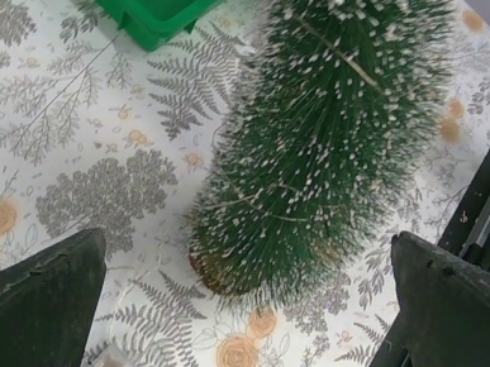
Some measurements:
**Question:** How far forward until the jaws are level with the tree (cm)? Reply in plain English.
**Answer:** In the pointing direction, the distance still to close between the jaws and the tree is 5.0 cm.

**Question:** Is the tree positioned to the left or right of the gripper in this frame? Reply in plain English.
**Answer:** Relative to the gripper, the tree is on the right.

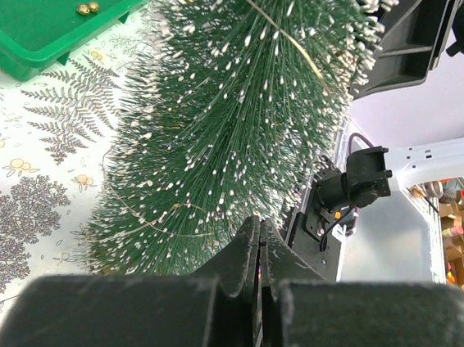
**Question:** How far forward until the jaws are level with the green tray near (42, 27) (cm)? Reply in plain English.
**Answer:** In the pointing direction, the distance still to close between the jaws and the green tray is 30.6 cm.

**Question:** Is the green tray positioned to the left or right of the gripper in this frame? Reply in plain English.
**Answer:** Relative to the gripper, the green tray is on the left.

